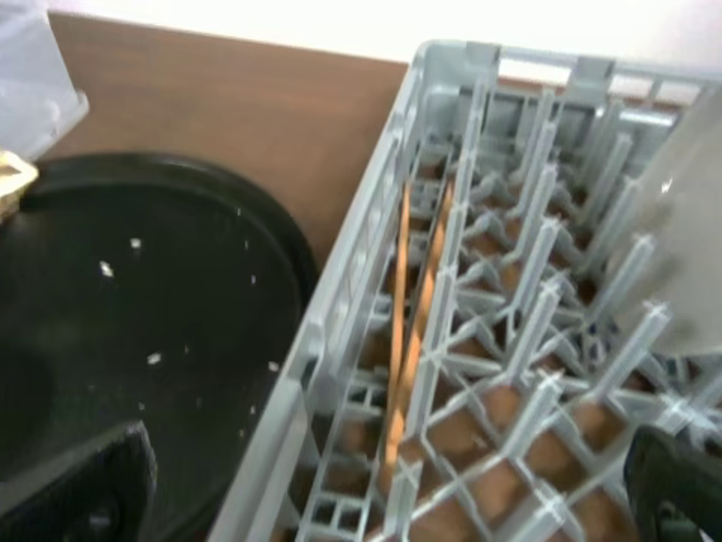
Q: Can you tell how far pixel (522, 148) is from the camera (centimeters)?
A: around 46.6 cm
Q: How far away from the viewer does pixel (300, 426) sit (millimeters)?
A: around 207 mm
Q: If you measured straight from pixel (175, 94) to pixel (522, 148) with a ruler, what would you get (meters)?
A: around 0.390 m
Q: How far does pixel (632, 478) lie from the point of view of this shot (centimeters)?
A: around 9.1 cm
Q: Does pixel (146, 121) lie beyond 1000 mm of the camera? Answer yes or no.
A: no
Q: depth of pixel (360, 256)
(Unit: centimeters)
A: around 28.6 cm
